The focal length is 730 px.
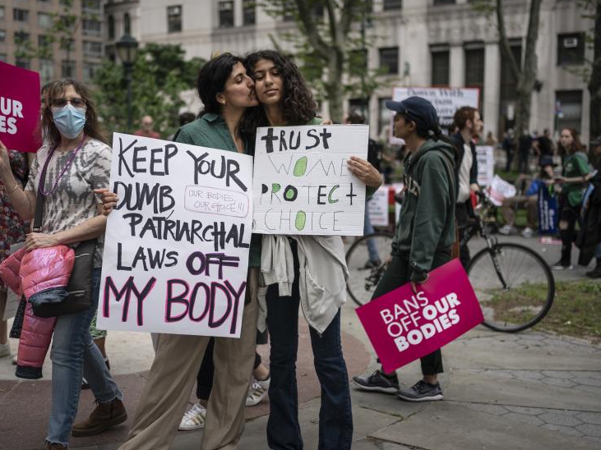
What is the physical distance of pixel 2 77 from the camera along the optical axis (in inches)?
146

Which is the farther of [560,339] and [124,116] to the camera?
[124,116]

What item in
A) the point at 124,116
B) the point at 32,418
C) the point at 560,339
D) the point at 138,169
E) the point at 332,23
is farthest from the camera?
the point at 124,116

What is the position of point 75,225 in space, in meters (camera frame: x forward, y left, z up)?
(3.61, 1.12, 0.00)

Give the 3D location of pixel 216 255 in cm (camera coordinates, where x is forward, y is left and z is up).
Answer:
(344, 40, -15)

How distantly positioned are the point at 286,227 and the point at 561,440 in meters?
1.97

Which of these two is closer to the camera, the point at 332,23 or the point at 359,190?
the point at 359,190

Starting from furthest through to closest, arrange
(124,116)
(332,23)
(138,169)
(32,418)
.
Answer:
(124,116)
(332,23)
(32,418)
(138,169)

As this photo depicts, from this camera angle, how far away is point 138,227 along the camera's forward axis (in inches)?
134

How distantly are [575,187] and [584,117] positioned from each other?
29.1 meters

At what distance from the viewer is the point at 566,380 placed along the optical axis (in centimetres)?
522

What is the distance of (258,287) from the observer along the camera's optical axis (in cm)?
357

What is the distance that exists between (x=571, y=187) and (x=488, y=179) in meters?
2.59

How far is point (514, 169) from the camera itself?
99.9ft

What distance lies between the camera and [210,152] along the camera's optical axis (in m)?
3.46

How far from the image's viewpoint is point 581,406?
4.63 m

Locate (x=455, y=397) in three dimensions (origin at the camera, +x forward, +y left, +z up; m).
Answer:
(4.80, -1.01, -1.12)

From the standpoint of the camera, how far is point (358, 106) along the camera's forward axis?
134 feet

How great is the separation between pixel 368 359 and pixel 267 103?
9.10ft

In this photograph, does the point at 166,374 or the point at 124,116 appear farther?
the point at 124,116

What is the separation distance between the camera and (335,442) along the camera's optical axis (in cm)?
351

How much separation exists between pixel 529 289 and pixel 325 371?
4.59 m

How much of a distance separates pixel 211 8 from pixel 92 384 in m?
46.8
